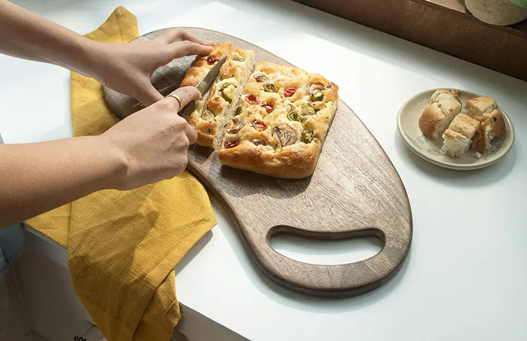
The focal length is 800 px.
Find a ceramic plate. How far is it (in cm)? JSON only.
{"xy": [436, 144], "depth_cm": 113.1}
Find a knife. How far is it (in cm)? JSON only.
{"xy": [203, 88], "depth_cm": 113.5}
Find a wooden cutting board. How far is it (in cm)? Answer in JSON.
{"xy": [307, 201], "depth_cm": 105.7}
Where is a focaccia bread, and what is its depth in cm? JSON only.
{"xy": [280, 122], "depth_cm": 110.2}
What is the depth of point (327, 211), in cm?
104.6
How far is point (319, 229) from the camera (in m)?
1.028
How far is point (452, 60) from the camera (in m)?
1.269
